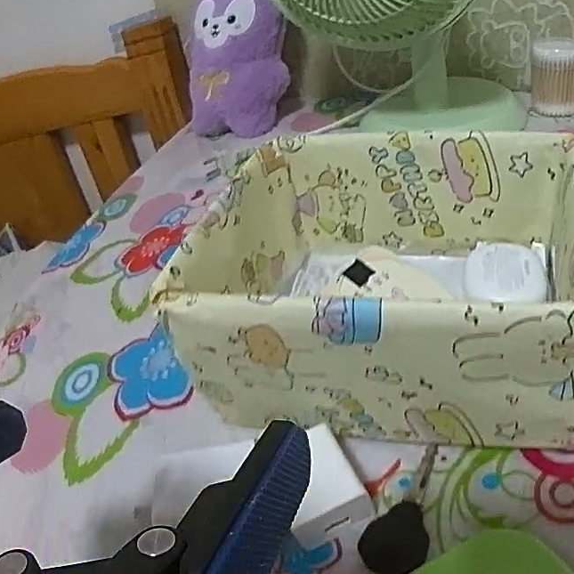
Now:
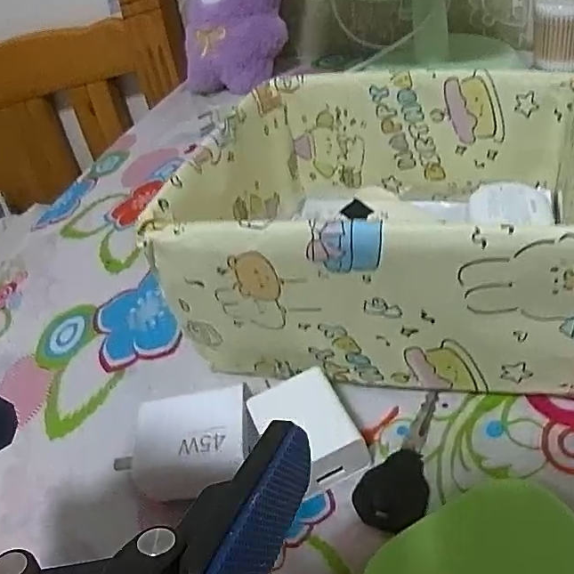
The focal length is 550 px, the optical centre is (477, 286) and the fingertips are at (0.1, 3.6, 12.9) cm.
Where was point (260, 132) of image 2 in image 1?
[264, 192]
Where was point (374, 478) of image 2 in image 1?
[378, 528]
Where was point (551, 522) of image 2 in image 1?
[541, 567]
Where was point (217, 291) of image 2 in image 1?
[229, 357]
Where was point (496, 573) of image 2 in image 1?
out of view
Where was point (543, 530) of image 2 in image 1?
out of view
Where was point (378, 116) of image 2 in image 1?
[378, 176]
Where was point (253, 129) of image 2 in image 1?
[257, 190]
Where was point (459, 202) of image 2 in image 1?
[457, 257]
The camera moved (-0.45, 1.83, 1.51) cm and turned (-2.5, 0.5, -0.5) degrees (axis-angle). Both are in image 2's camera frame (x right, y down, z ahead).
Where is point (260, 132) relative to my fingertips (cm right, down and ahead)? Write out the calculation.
Same point in image 1: (264, 192)
Lens distortion: too large to triangulate
Estimated depth ≈ 29.7 cm
Right of the camera ≈ -12.8 cm
Down from the camera ≈ -9.1 cm
From the fingertips = (right, down, depth) − fingertips = (-12.8, -9.1, 29.7) − (0.1, 3.6, 12.9) = (-12.9, -12.7, 16.8) cm
Between the fingers? no
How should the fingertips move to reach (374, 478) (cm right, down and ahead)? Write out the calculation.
Same point in image 1: (378, 528)
Lens distortion: too large to triangulate
Estimated depth ≈ 21.9 cm
Right of the camera ≈ -4.4 cm
Down from the camera ≈ 8.1 cm
From the fingertips = (right, down, depth) − fingertips = (-4.4, 8.1, 21.9) − (0.1, 3.6, 12.9) = (-4.5, 4.5, 9.0) cm
Between the fingers? no
